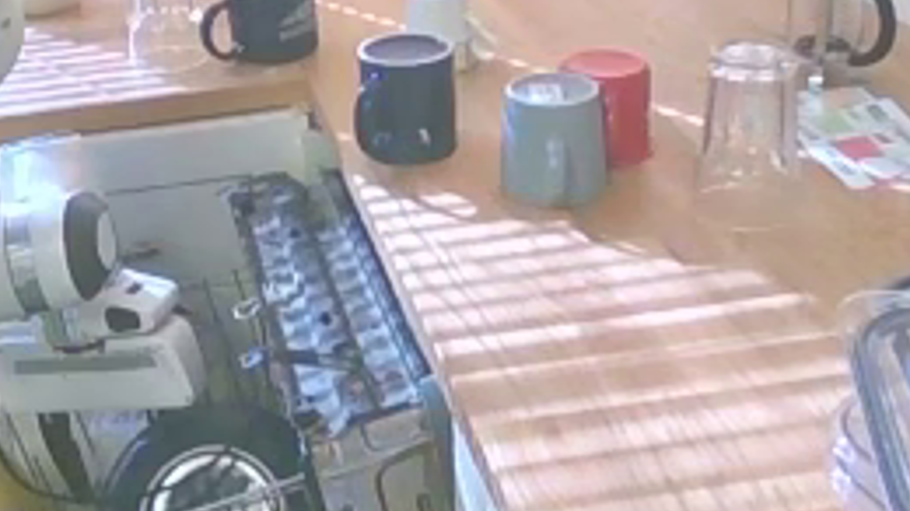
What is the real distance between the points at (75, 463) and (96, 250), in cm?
28.5
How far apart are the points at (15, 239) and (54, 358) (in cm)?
19.7
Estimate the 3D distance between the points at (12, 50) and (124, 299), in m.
0.305
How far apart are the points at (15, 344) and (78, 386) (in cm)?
6.8
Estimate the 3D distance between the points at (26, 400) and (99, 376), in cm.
8.3
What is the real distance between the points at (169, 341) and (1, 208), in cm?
19.5
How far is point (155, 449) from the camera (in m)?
1.225
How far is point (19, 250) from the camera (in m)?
1.062
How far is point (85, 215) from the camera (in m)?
1.086
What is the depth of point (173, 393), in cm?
119.3
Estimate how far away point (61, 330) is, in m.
1.176
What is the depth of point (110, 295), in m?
1.176
